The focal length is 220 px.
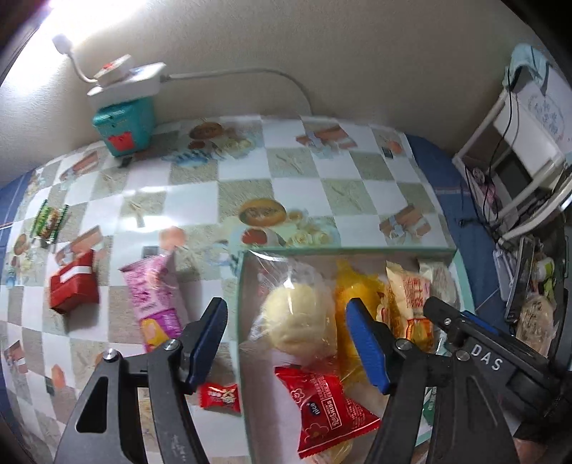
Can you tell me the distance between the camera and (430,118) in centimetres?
36.3

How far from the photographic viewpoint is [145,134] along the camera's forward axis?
0.807ft

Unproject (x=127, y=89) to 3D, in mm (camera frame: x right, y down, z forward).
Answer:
(-195, -194, 165)

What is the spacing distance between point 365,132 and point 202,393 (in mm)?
439

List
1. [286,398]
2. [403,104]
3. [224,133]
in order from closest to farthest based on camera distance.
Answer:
[286,398], [224,133], [403,104]

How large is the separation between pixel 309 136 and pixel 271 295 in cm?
25.9

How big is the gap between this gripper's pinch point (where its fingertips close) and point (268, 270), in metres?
0.063

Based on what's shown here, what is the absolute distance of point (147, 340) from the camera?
0.457ft

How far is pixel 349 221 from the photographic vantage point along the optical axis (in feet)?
0.847

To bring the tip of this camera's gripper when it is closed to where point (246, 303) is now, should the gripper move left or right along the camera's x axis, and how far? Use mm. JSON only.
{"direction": "left", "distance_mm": 33}

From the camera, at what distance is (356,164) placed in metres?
0.307

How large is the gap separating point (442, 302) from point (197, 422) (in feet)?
0.787

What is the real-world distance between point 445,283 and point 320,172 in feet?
0.739

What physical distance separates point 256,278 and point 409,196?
267 mm

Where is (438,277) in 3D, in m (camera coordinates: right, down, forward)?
(0.193, 0.040, 0.226)

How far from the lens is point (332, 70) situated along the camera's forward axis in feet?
0.877

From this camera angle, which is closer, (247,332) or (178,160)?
(247,332)

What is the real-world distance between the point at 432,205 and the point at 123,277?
44.7cm

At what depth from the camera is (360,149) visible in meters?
0.324

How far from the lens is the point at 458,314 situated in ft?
0.372

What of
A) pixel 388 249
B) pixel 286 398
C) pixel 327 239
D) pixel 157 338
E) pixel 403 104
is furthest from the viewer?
pixel 403 104

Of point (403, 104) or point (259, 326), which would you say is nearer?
point (259, 326)

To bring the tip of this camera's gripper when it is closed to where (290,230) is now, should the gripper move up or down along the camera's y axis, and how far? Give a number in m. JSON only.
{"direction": "up", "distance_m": 0.051}

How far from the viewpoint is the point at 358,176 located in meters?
0.296

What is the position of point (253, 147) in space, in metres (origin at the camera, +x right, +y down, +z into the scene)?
(-0.045, -0.139, 0.289)

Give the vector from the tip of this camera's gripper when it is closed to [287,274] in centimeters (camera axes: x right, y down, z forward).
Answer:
(0.2, -1.1, 4.9)
